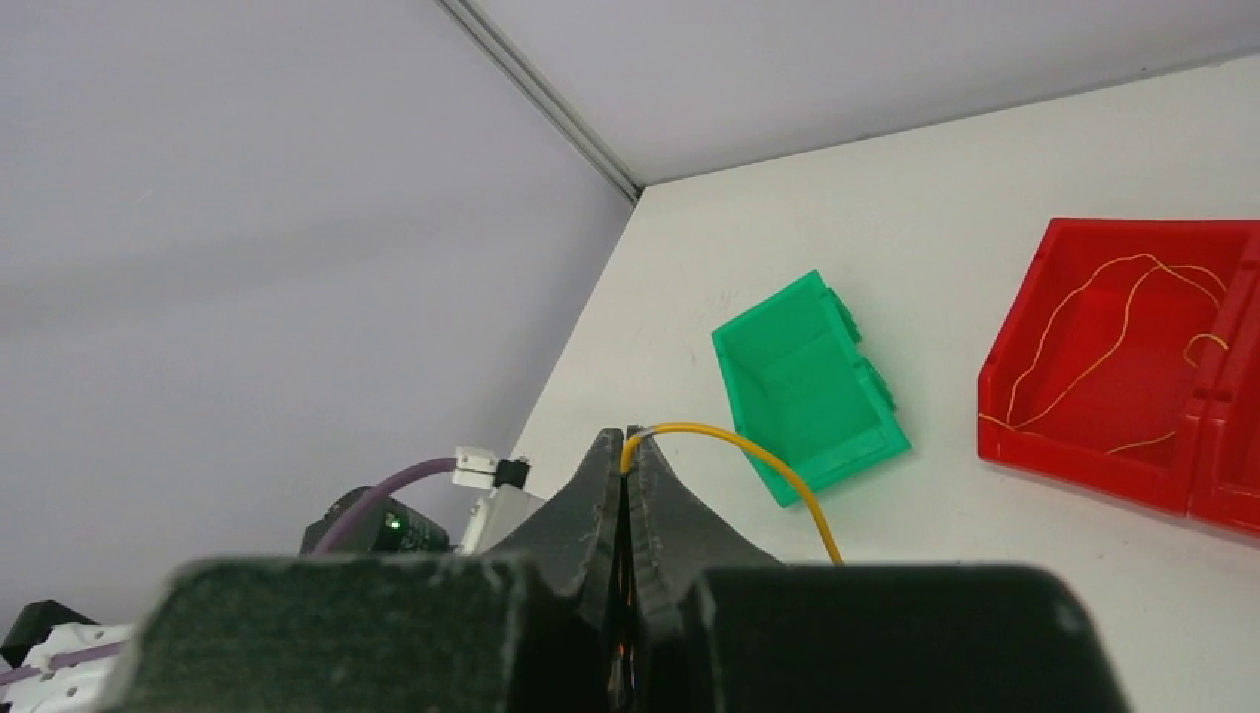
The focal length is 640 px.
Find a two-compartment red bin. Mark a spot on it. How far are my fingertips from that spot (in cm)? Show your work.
Where the fingertips would meet: pixel (626, 439), depth ≈ 14.9 cm
Two-compartment red bin: pixel (1122, 364), depth ≈ 46.0 cm
Forward = object depth − fingertip depth = 46.0 − 14.9 = 31.1 cm
Right of the fingertips ≈ 35.6 cm
Down from the fingertips ≈ -1.6 cm
Distance = √(forward² + right² + down²) = √(31.1² + 35.6² + (-1.6)²) = 47.3 cm
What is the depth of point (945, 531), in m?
0.481
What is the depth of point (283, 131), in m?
0.741
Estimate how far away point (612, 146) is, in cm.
101.2
